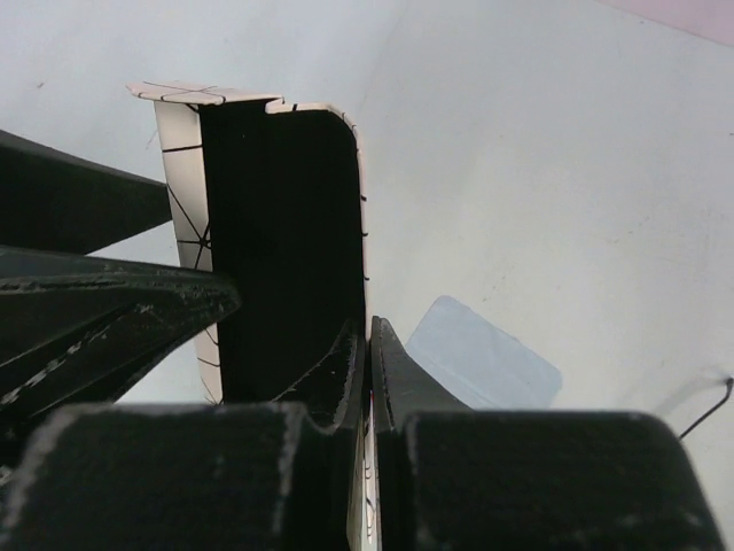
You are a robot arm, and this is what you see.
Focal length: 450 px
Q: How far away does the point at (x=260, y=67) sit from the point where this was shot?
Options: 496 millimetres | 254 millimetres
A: 496 millimetres
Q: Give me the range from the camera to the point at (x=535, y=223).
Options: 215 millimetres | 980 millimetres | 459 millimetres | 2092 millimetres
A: 459 millimetres
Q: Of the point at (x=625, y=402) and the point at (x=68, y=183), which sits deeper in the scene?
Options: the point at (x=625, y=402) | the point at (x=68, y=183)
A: the point at (x=625, y=402)
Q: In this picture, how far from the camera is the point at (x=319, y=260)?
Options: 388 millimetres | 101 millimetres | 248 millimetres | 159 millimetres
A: 159 millimetres
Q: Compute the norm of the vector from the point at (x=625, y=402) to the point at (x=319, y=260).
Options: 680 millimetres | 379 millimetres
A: 379 millimetres
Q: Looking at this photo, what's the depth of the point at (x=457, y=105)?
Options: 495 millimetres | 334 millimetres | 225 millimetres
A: 495 millimetres
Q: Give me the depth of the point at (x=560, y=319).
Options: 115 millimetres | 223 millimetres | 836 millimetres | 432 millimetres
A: 432 millimetres
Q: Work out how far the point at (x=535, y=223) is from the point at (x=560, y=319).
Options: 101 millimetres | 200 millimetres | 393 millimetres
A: 101 millimetres
